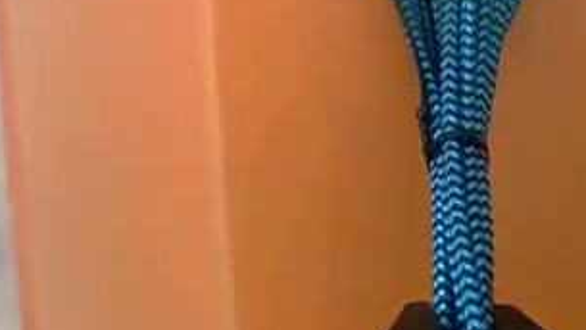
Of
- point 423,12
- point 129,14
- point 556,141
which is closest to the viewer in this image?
point 423,12

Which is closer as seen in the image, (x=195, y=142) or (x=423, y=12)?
(x=423, y=12)

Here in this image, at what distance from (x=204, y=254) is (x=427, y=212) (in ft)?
0.184

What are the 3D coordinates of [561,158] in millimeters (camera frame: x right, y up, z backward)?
(65, 2, -143)

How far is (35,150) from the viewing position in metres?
0.167

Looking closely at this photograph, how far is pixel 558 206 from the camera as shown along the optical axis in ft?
0.466

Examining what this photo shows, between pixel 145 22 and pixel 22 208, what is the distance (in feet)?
0.179

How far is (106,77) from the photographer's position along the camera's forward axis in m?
0.165

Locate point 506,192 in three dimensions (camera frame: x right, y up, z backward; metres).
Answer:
(0.051, -0.006, -0.144)

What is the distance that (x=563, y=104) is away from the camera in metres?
0.143

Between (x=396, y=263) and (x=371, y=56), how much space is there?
51 mm

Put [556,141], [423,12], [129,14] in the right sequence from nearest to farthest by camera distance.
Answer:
[423,12] < [556,141] < [129,14]

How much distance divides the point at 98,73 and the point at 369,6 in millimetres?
67

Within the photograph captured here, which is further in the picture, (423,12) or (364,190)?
(364,190)

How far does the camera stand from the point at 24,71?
0.551ft

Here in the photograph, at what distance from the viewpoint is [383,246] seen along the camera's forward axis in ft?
0.499

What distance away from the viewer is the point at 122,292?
0.534 ft

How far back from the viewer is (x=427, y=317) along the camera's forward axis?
95 millimetres

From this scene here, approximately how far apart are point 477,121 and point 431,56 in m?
0.017

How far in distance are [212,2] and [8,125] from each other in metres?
0.058

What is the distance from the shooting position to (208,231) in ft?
0.525

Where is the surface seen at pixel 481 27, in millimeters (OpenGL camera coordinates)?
(34, 25, -113)
